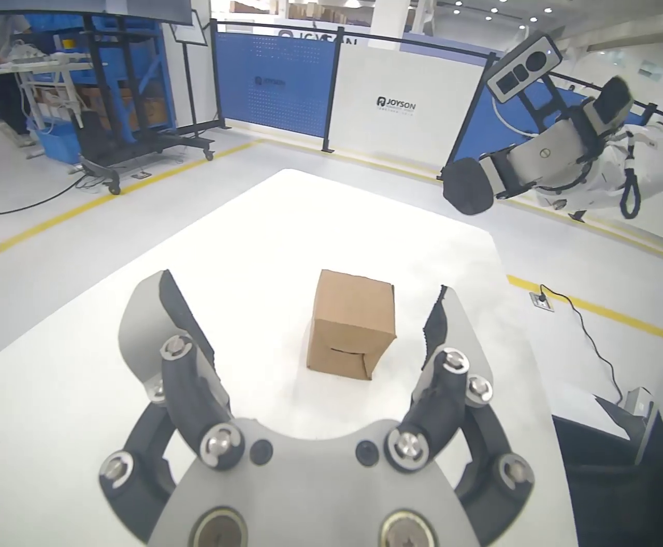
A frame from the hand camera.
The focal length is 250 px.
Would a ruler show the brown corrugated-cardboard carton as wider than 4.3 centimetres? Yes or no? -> Yes
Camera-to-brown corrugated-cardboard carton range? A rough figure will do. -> 23 centimetres
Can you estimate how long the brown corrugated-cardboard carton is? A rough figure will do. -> 11 centimetres
